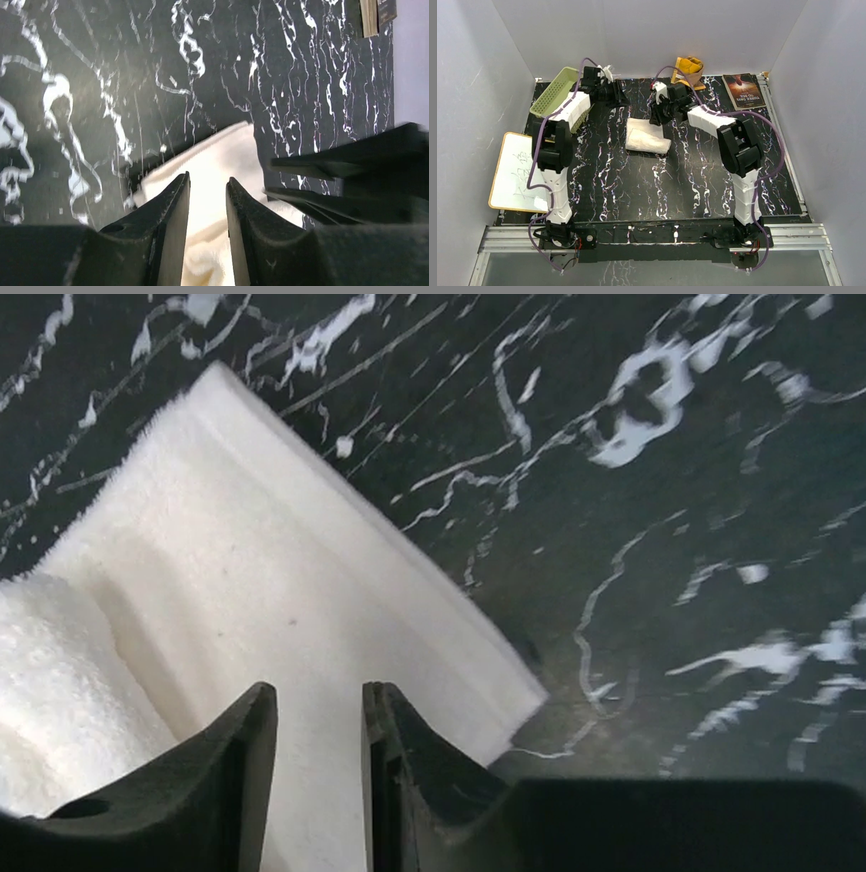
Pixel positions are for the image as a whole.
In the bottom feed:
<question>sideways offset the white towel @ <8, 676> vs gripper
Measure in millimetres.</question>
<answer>left by 86 mm</answer>
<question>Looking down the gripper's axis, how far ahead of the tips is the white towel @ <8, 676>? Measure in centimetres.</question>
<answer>1.6 cm</answer>
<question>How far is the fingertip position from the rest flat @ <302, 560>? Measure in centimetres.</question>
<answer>7.2 cm</answer>
